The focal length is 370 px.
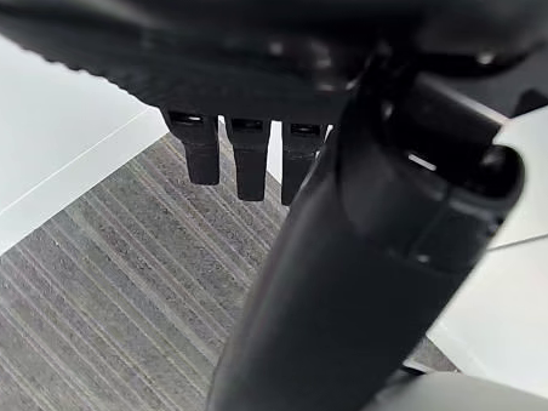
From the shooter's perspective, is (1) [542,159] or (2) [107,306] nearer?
(1) [542,159]

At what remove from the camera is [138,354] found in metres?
0.579

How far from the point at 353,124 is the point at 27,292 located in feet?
2.207

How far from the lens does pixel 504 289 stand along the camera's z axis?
313 millimetres

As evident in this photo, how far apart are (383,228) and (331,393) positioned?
3.5 cm

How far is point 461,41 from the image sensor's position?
47mm

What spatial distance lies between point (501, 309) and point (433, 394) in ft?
1.117

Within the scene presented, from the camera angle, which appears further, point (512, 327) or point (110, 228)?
point (110, 228)

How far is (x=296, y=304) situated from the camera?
61 millimetres

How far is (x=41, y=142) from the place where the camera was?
1.526 feet

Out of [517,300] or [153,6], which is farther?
[517,300]

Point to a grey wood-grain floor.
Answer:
(63, 323)

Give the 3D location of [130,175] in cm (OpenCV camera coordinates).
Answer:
(-23.4, -4.9, 63.3)

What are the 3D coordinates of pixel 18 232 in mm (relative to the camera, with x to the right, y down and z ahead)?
(-373, 40, 580)

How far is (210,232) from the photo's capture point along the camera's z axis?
0.620 meters

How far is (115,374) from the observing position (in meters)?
0.573

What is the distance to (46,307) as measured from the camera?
0.587m

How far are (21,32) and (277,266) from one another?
55 millimetres
